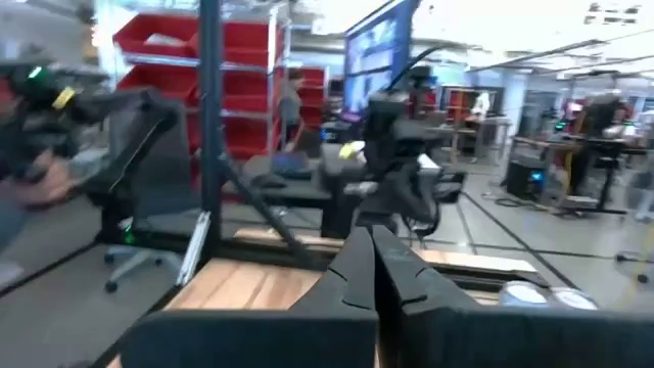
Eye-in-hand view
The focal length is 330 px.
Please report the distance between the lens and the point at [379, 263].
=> Roughly 0.083 metres.
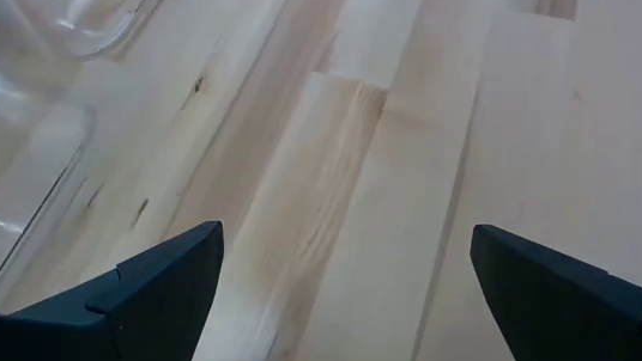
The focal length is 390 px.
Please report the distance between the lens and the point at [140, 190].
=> Roughly 0.188 metres.
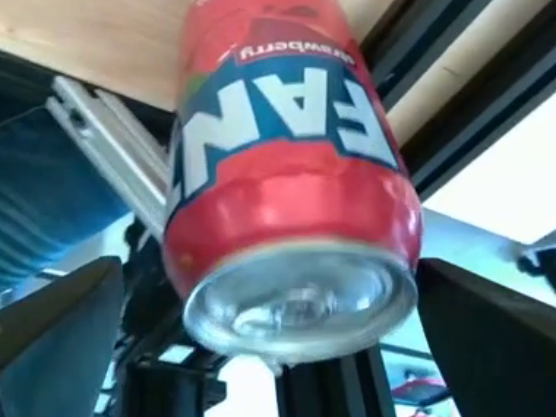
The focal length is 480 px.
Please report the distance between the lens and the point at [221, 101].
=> Roughly 0.122 metres.
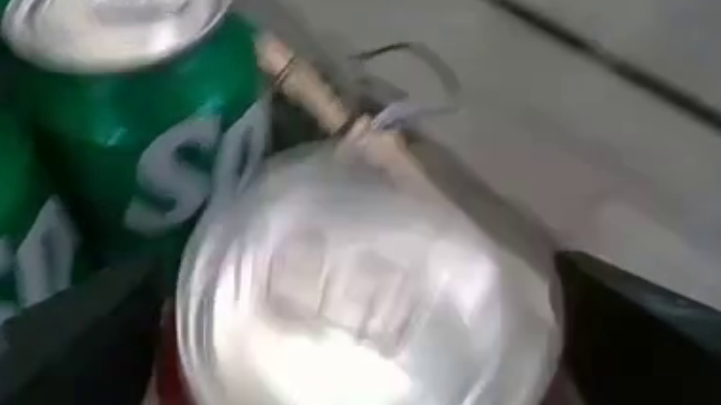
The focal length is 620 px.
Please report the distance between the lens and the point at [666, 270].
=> Roughly 1.317 metres.
